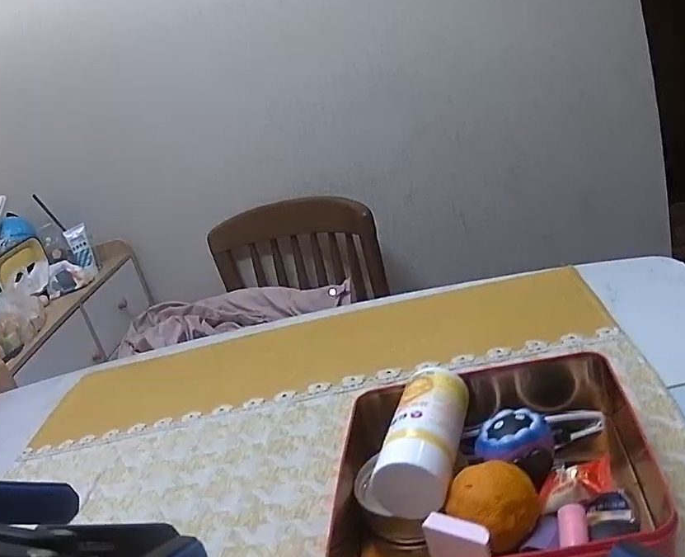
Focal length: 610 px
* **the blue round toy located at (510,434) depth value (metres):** 0.4
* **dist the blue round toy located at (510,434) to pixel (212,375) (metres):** 0.4
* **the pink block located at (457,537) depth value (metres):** 0.3
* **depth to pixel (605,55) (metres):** 1.2
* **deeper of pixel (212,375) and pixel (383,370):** pixel (212,375)
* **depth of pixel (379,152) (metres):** 1.4
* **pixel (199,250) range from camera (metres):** 1.5
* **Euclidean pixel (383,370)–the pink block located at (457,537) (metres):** 0.3
